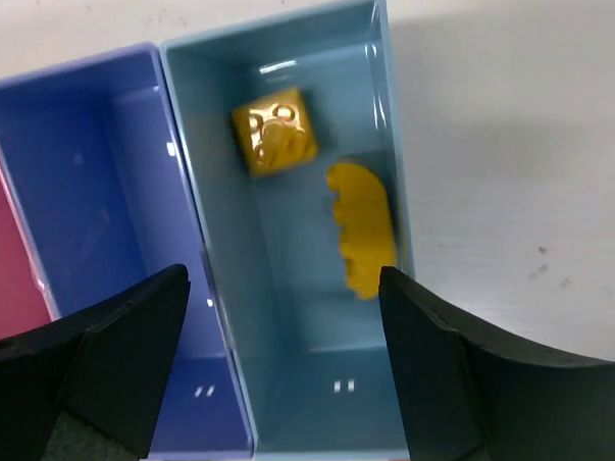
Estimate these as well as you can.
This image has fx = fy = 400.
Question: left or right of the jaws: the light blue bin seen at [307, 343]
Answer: right

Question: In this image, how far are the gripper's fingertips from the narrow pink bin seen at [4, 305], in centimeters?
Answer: about 21.2 cm

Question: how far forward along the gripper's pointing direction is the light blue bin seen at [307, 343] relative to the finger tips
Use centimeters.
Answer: about 1.4 cm

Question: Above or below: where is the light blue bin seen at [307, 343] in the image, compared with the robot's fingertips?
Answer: below

